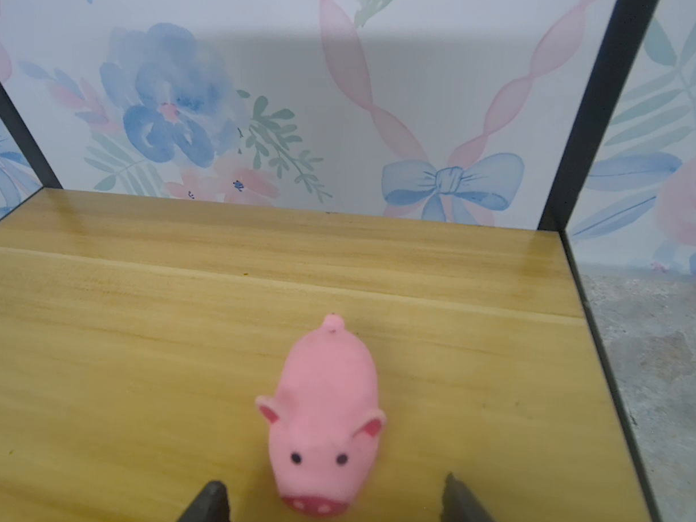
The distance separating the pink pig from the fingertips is 2 cm.
